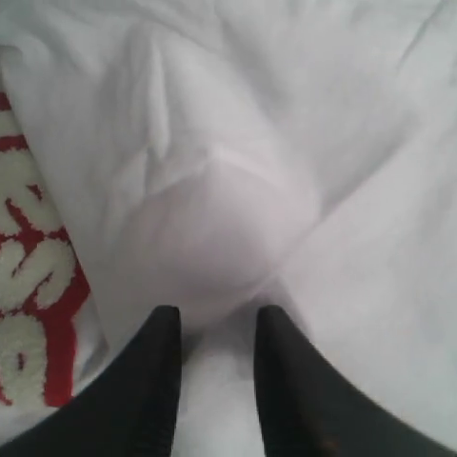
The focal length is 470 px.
lateral/vertical alignment correction for the T-shirt at (294, 143)

0.028 metres right, 0.037 metres up

How far away from the fingertips is the lettering at (13, 276)?

Approximately 0.123 metres

How much farther forward along the gripper's axis is the T-shirt at (294, 143) than the fingertips?

Approximately 0.058 metres

